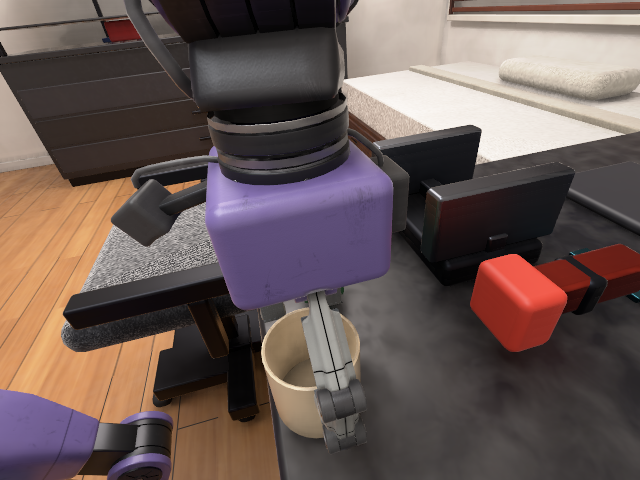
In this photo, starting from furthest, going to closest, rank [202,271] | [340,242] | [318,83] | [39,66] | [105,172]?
1. [105,172]
2. [39,66]
3. [202,271]
4. [340,242]
5. [318,83]

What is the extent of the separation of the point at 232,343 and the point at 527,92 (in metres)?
1.94

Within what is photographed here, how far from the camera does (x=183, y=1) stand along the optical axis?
4.07 inches

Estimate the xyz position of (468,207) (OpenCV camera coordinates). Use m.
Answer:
(0.151, -0.033, 0.335)

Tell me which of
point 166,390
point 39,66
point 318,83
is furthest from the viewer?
point 39,66

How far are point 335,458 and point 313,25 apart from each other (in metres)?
0.28

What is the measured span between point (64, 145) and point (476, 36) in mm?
3683

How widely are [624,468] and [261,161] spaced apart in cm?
32.2

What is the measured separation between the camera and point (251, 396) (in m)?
0.98

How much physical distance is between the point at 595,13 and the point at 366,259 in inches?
116.28

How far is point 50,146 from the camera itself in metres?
2.53

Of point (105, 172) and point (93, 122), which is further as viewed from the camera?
point (105, 172)

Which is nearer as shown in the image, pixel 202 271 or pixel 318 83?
pixel 318 83

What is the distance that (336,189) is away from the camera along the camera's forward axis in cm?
13.2

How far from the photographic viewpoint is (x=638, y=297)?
34.2 centimetres

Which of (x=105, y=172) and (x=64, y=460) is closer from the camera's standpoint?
(x=64, y=460)

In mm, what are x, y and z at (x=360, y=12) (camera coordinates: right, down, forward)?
(400, -2244, 3253)

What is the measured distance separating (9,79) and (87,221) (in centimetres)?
111.3

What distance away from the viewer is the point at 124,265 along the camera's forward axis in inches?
32.62

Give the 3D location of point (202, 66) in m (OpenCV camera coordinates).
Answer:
(-0.043, -0.063, 0.120)

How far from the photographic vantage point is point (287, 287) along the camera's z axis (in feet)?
0.49

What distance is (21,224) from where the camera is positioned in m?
2.29

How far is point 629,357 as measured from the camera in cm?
29.8
